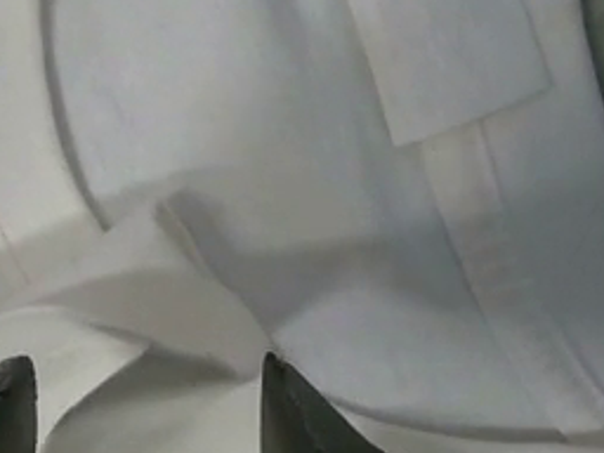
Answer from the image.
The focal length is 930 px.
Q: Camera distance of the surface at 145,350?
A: 170 mm
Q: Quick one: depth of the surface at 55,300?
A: 171 mm
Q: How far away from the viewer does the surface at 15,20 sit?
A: 177 mm
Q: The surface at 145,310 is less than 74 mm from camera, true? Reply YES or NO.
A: NO
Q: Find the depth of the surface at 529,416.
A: 178 mm
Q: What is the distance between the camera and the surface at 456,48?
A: 161 mm
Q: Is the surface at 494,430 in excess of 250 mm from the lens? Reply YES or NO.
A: NO
